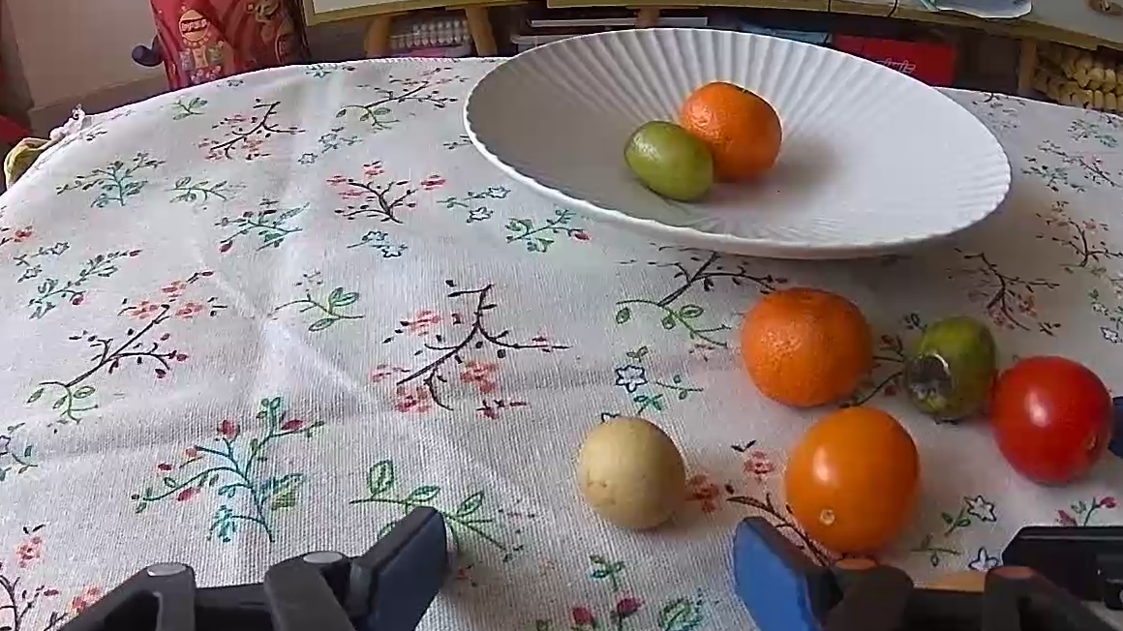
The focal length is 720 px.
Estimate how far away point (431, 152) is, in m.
0.319
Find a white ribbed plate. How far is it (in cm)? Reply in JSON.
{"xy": [883, 164], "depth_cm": 28.0}
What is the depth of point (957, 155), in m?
0.255
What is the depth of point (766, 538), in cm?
12.9
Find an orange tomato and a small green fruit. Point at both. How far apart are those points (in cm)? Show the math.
Orange tomato: pixel (851, 478), depth ≈ 15.3 cm
Small green fruit: pixel (673, 164), depth ≈ 26.2 cm
Offset across the image ≈ 10.4 cm
Depth offset = 26.2 - 15.3 = 10.9 cm
Total distance = sqrt(offset across the image^2 + depth offset^2) = sqrt(10.4^2 + 10.9^2) = 15.1 cm
